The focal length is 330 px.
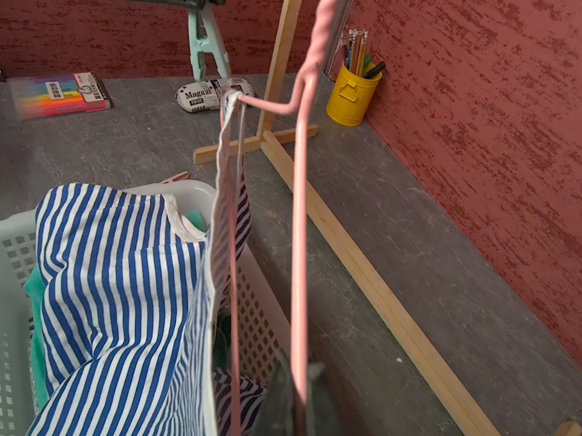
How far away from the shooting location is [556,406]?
47.5 centimetres

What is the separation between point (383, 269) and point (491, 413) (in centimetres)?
21.6

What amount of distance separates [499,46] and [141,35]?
67.4cm

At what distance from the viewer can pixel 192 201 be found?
0.41m

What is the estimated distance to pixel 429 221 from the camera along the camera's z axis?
0.64 meters

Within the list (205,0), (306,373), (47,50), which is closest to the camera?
(306,373)

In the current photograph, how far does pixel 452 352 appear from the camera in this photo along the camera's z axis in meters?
0.49

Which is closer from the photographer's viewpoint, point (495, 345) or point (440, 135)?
point (495, 345)

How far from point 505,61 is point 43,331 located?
0.68m

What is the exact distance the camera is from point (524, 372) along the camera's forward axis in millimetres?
496

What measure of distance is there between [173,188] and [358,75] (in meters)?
0.48

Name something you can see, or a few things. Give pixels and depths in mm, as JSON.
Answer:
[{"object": "mint clothespin", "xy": [205, 46], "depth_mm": 217}]

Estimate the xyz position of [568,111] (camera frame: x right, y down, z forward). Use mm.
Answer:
(399, -143, 465)

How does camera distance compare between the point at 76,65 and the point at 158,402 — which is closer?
the point at 158,402

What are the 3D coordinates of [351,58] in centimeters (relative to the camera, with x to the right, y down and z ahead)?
(12.5, -31.3, 67.3)

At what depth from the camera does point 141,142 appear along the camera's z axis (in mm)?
574

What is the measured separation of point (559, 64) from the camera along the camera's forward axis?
1.508ft

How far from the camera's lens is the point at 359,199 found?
0.63 meters
